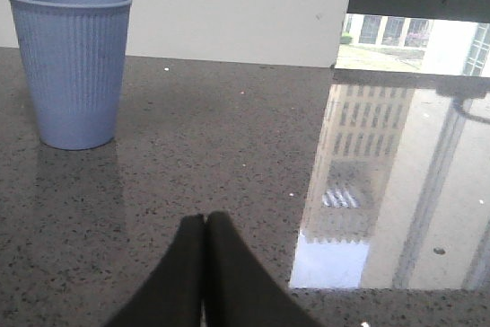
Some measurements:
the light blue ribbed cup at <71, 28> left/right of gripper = left
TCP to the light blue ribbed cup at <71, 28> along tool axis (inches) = 7
